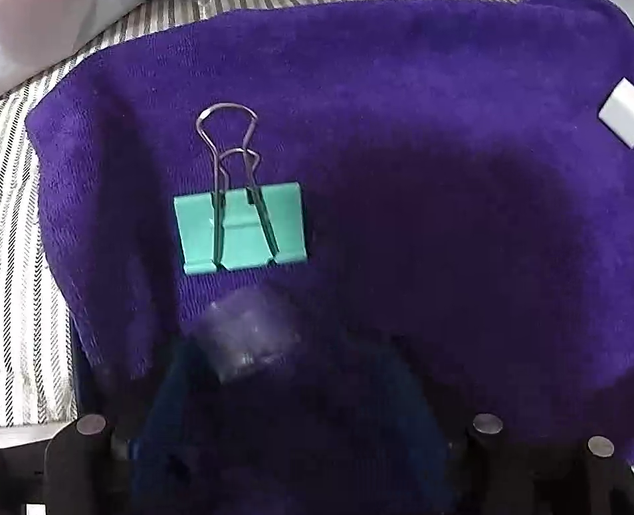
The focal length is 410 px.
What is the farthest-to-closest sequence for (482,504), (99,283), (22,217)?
(22,217), (99,283), (482,504)

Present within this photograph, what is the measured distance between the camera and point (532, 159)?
6.64 inches

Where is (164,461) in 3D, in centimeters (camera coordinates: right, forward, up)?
(-3.1, 7.3, -4.3)

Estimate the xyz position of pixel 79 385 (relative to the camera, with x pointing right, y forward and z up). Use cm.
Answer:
(-6.1, 8.9, -3.4)

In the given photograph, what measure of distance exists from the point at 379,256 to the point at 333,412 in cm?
5.6

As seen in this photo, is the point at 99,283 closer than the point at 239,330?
Yes

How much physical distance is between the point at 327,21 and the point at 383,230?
9.9 cm

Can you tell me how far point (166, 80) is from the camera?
0.504ft

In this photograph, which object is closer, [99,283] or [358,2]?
[99,283]

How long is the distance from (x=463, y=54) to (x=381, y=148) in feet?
0.276

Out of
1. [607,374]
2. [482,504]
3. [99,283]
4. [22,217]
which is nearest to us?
[482,504]

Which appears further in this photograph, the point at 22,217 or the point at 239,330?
the point at 22,217

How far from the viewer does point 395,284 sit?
0.138m

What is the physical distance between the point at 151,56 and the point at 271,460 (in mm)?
161

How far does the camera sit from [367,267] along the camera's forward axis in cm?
14.0

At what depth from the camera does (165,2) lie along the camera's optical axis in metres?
0.223

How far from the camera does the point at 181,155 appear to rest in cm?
15.5

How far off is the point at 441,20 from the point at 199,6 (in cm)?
15.3

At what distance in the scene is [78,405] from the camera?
86mm

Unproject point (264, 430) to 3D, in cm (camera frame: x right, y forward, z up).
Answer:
(-1.5, 11.6, -5.3)

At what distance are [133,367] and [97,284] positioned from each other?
0.026 meters

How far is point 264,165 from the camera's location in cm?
15.7

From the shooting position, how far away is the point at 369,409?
11.9cm
